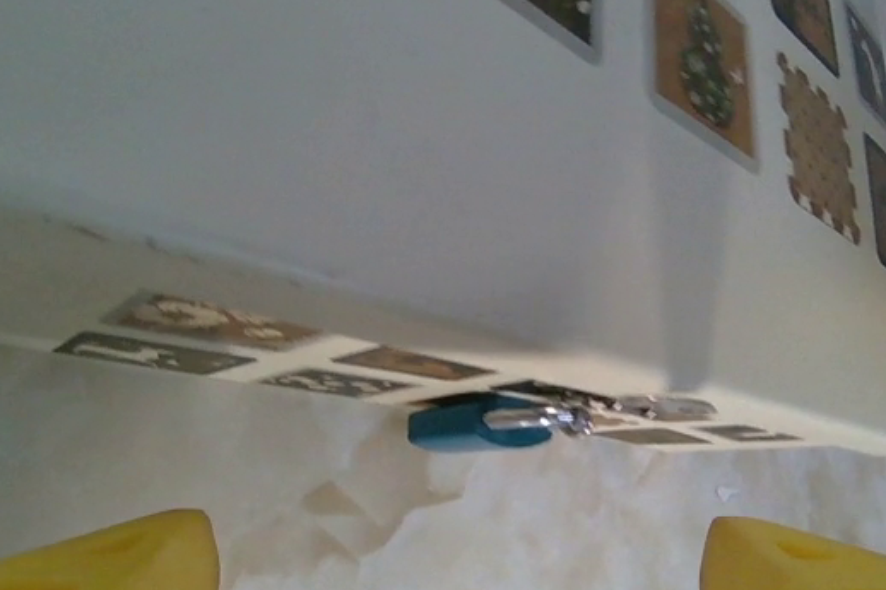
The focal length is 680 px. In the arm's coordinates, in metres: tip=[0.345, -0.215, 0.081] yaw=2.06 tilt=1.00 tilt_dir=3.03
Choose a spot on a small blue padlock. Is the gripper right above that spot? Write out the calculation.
Small blue padlock: pixel (469, 423)
Spot straight below the gripper: (249, 537)
Error right in the image ≈ 0.034 m
Error up in the image ≈ 0.024 m
Image right, in the arm's axes = (cos(yaw), sin(yaw)) = (cos(2.06), sin(2.06)) = (-0.470, 0.883)
Image up, in the arm's axes = (-sin(yaw), cos(yaw)) = (-0.883, -0.470)
Move = error right * image right + error up * image up = 0.034 * (-0.470, 0.883) + 0.024 * (-0.883, -0.470) = (-0.037, 0.019) m
Target = tip + move = (0.345, -0.215) + (-0.037, 0.019) = (0.308, -0.196) m
Distance to move = sqrt((-0.037)^2 + 0.019^2) = 0.042 m
Lined up (within 0.02 m)? 0.042 >= 0.02, so no
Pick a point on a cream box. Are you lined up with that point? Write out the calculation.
Cream box: pixel (348, 144)
Spot straight below the gripper: (249, 537)
Error right in the image ≈ -0.033 m (measured in the arm's xy plane; from this camera angle, the point appears right of the landing spot)
Error up in the image ≈ 0.042 m
Image right, in the arm's axes = (cos(yaw), sin(yaw)) = (cos(2.06), sin(2.06)) = (-0.470, 0.883)
Image up, in the arm's axes = (-sin(yaw), cos(yaw)) = (-0.883, -0.470)
Move = error right * image right + error up * image up = -0.033 * (-0.470, 0.883) + 0.042 * (-0.883, -0.470) = (-0.022, -0.049) m
Target = tip + move = (0.345, -0.215) + (-0.022, -0.049) = (0.323, -0.264) m
Distance to move = sqrt((-0.022)^2 + (-0.049)^2) = 0.054 m
Lined up (within 0.02 m)? 0.054 >= 0.02, so no
